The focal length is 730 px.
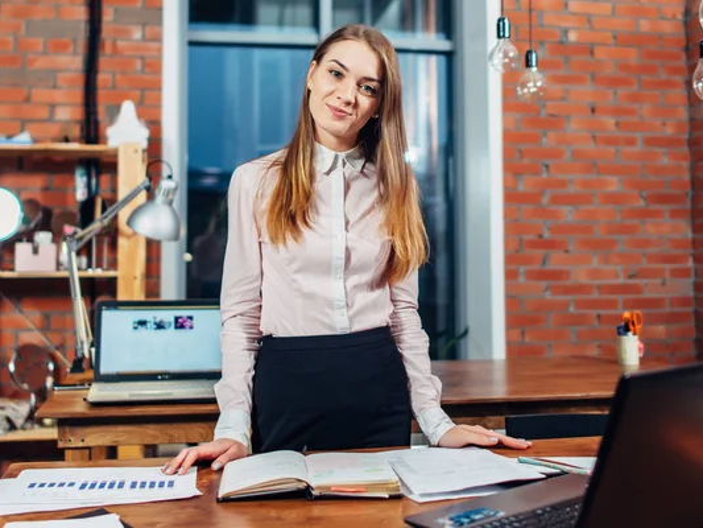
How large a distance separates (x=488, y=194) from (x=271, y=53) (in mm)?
1300

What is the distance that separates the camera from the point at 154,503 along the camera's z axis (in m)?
1.10

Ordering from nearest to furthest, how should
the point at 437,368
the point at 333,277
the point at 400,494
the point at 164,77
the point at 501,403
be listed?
the point at 400,494
the point at 333,277
the point at 501,403
the point at 437,368
the point at 164,77

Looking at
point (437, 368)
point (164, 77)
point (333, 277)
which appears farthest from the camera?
point (164, 77)

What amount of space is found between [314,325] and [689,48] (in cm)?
305

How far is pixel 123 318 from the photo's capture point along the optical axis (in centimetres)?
225

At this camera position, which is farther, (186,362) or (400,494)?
(186,362)

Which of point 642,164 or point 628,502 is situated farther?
point 642,164

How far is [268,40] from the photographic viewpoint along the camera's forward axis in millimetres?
3623

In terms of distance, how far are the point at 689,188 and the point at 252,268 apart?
2925 millimetres

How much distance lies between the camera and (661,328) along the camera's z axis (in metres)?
3.66

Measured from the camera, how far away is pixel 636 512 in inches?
32.5

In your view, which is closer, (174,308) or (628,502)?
(628,502)

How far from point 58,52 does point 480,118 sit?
1.97 m

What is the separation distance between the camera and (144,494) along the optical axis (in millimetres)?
1121

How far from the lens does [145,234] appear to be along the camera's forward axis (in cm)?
264

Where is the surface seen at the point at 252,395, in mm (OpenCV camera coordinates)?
(-206, 273, 1525)

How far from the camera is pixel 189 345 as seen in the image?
2.29m

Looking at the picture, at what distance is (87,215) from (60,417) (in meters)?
1.37

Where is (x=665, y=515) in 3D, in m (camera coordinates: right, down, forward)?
(0.38, 0.30, 0.88)

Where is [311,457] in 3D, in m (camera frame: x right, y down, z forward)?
(-0.07, 0.34, 1.29)

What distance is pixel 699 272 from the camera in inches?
144

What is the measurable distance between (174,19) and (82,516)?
274 cm
